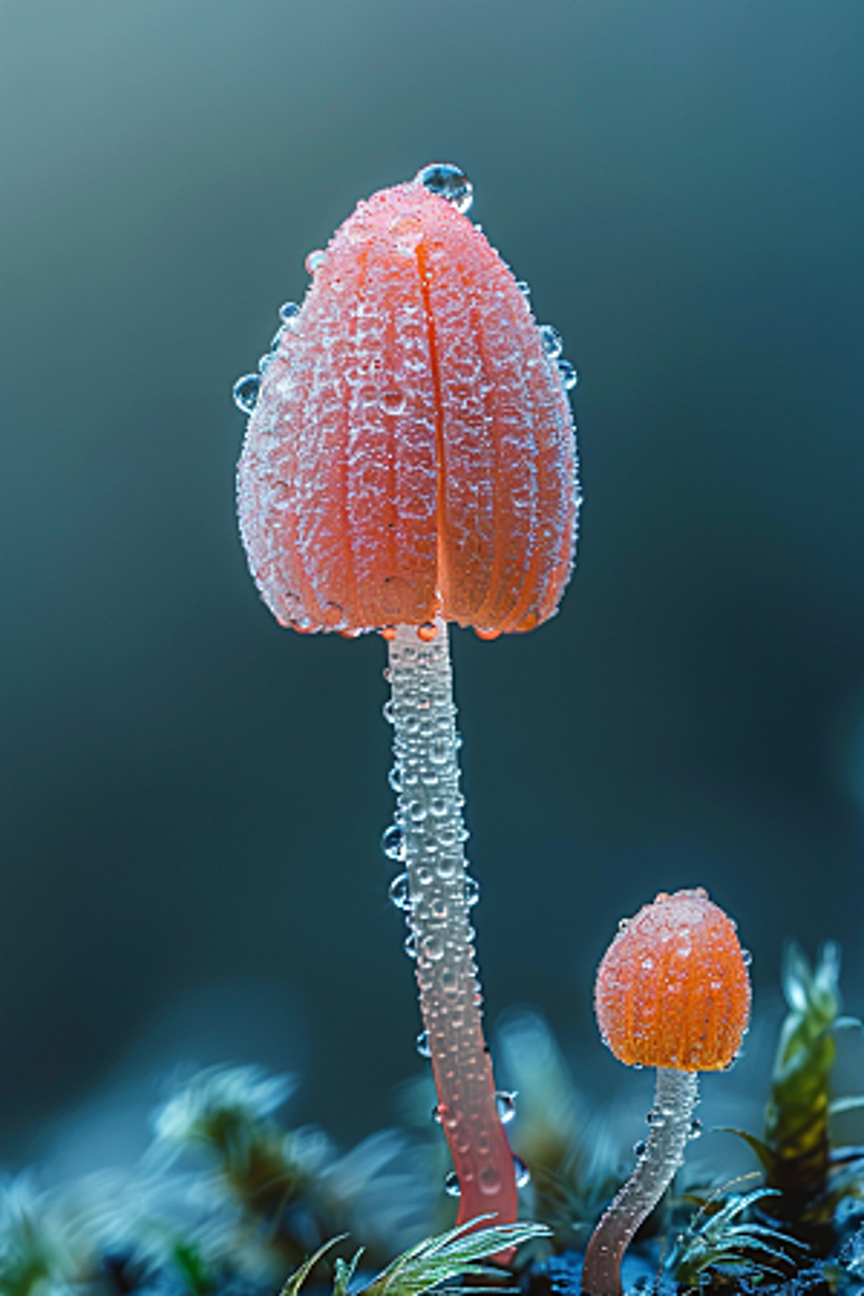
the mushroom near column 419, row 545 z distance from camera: 0.036 metres
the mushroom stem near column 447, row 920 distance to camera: 0.039 metres
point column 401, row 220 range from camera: 0.037 metres
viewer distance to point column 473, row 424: 0.036 metres
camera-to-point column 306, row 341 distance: 0.036 metres
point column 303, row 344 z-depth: 0.036 metres
